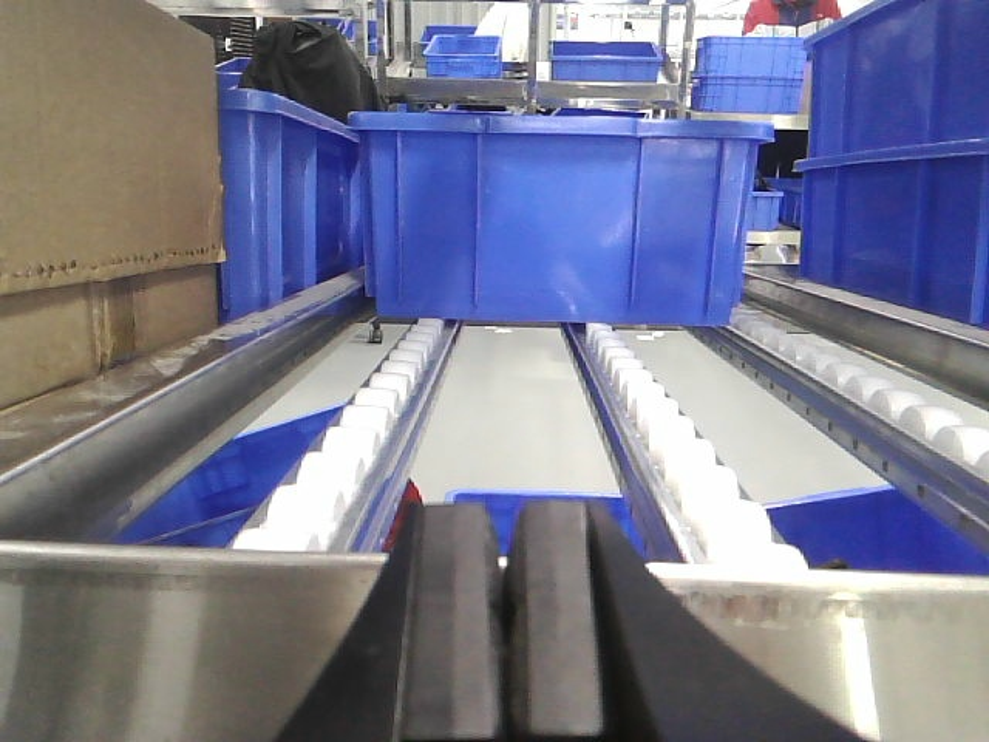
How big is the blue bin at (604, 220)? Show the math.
Actual size ≈ 32.4 cm
Edges: (367, 213), (742, 225)
Size in the image = √((742 - 367)² + (225 - 213)²) = 375 px
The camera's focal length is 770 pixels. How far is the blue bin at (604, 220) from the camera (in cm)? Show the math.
Depth = focal length × actual size / size in the image = 770 × 32.4 / 375 = 66.5 cm
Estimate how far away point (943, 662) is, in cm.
17.3
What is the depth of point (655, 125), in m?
0.636
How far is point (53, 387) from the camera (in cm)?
37.0
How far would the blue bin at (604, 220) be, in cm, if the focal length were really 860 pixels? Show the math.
Depth = focal length × actual size / size in the image = 860 × 32.4 / 375 = 74.3 cm
